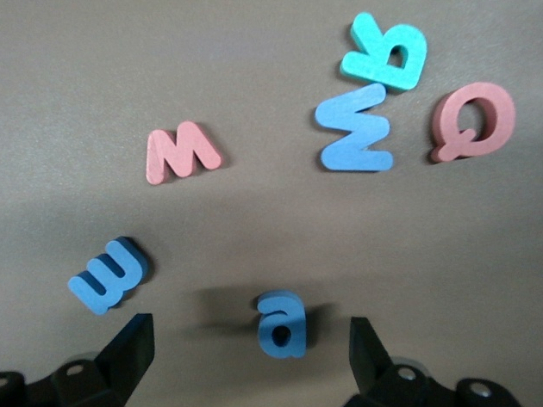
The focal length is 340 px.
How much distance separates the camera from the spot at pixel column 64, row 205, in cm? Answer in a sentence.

The estimated depth of the spot at pixel column 64, row 205 from the camera is 16.5 centimeters.

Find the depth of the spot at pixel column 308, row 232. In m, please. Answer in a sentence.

The spot at pixel column 308, row 232 lies at roughly 0.162 meters from the camera.

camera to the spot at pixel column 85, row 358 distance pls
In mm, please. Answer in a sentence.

Seen from the camera, the spot at pixel column 85, row 358 lies at a depth of 177 millimeters.

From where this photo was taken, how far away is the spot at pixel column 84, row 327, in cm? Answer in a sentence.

The distance between the lens and the spot at pixel column 84, row 327 is 17.4 centimeters.

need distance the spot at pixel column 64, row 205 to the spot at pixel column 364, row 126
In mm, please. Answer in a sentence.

The Euclidean distance from the spot at pixel column 64, row 205 to the spot at pixel column 364, row 126 measures 148 millimeters.

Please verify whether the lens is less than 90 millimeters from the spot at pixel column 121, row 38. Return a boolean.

false

